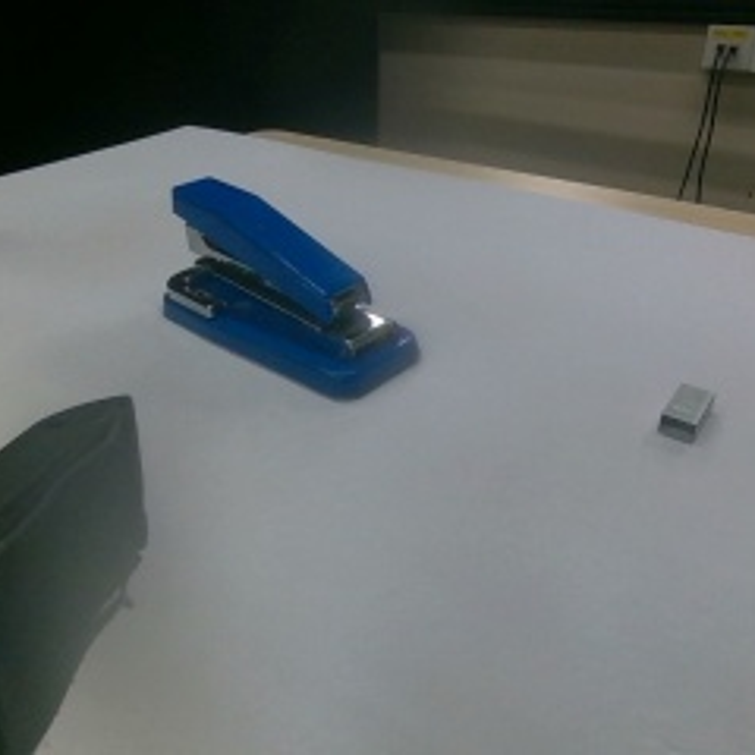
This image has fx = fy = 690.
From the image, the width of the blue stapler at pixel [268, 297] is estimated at six centimetres.
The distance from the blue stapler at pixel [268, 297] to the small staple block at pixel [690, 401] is eighteen centimetres.
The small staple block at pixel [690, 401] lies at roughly twenty-five centimetres from the camera.
